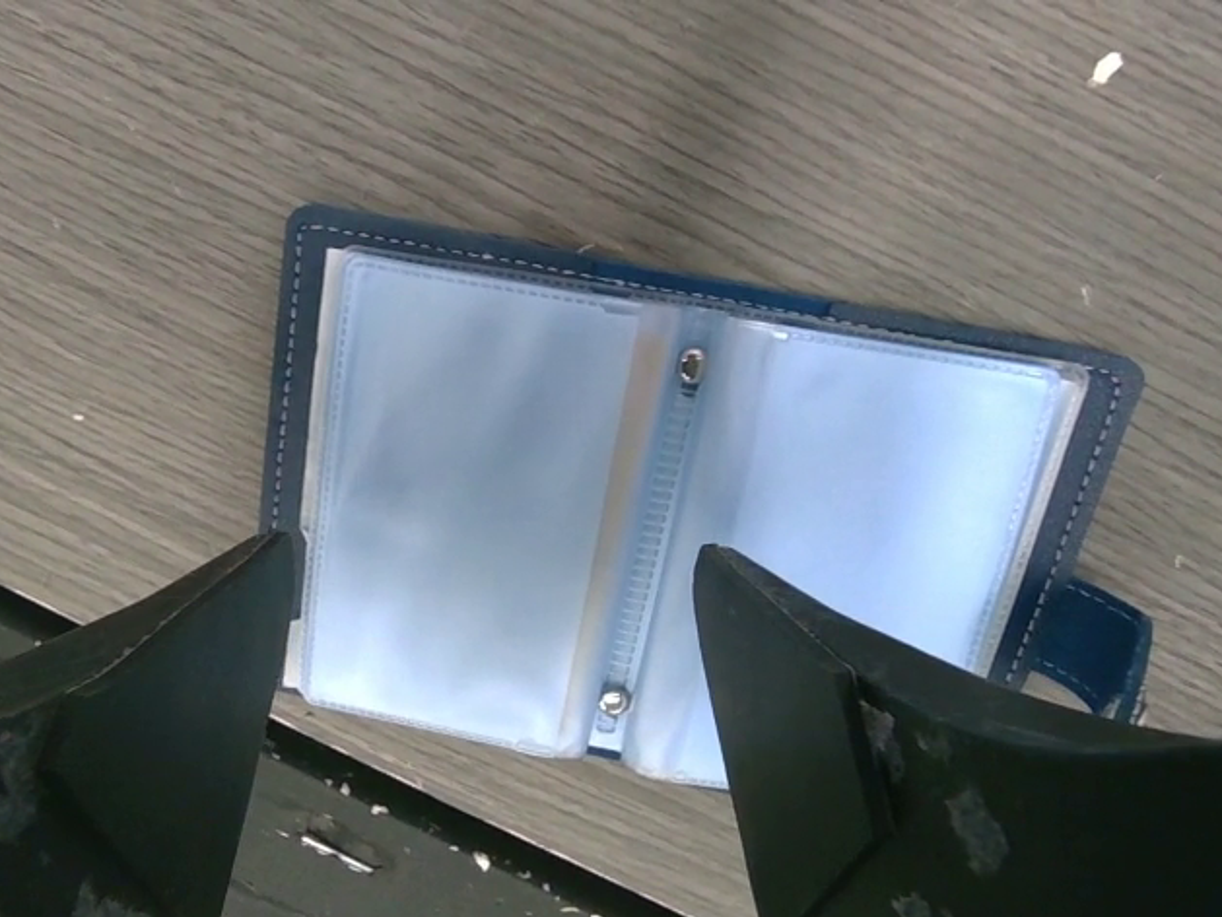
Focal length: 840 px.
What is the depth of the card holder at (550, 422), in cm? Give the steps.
Real span ≈ 15.9 cm
Edges: (268, 450), (1051, 596)
Apparent span = sqrt((1051 - 268)^2 + (596 - 450)^2) = 796 px
Depth = focal length * real span / apparent span = 840 * 15.9 / 796 = 16.8 cm
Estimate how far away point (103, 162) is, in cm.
16.0
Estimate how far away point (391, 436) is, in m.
0.166
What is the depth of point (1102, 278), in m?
0.149
